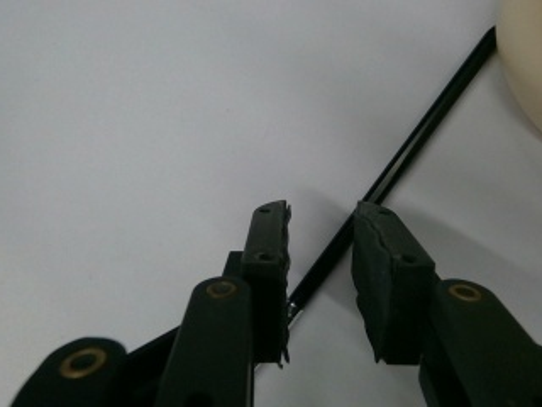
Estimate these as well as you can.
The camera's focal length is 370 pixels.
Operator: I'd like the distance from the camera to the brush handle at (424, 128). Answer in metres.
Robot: Approx. 0.118 m
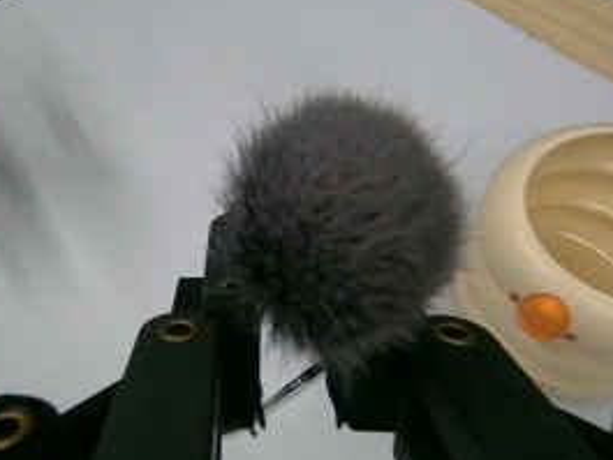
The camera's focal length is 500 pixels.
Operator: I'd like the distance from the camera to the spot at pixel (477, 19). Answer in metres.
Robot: Approx. 0.397 m
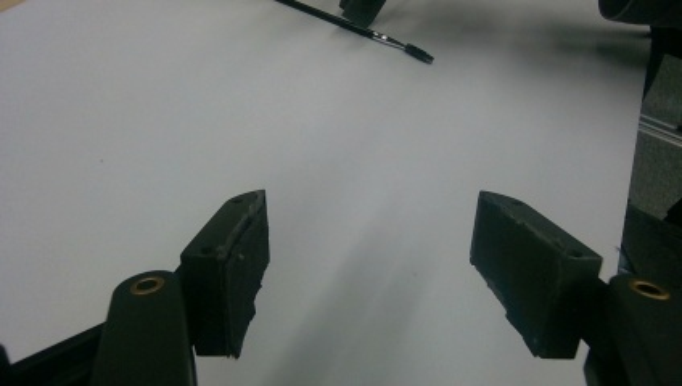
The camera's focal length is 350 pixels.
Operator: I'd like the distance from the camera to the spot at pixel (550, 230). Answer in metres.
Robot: Approx. 0.077 m
